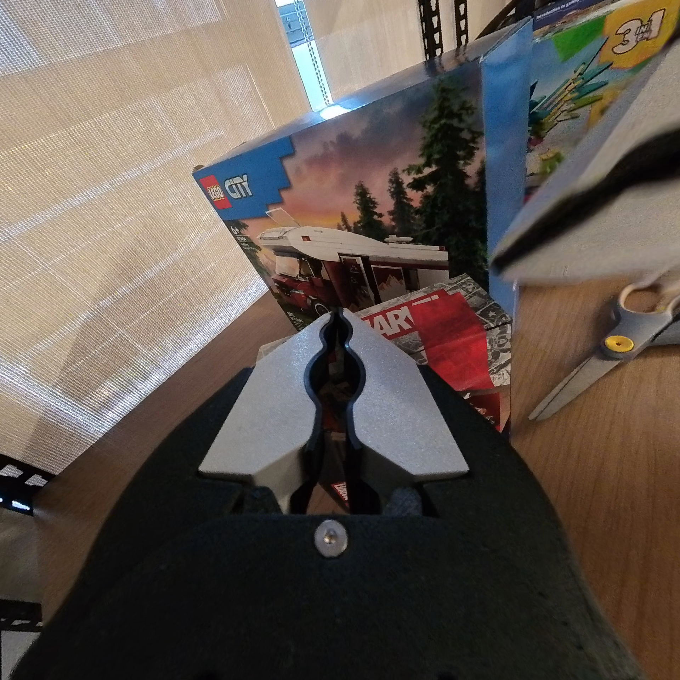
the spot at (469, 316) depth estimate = 12.3 cm
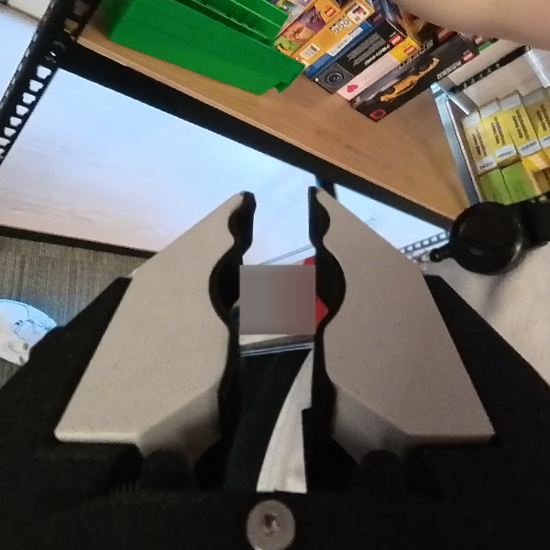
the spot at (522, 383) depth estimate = 7.3 cm
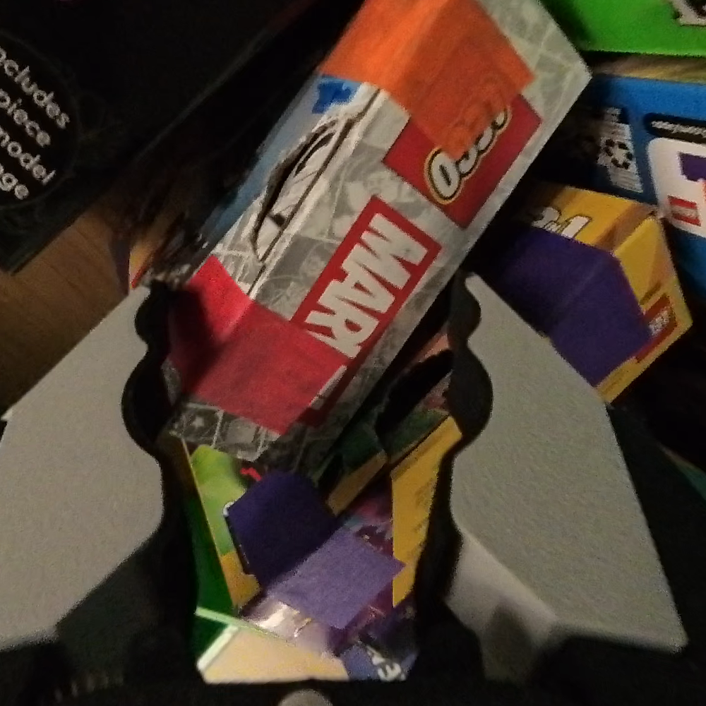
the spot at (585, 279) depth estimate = 13.8 cm
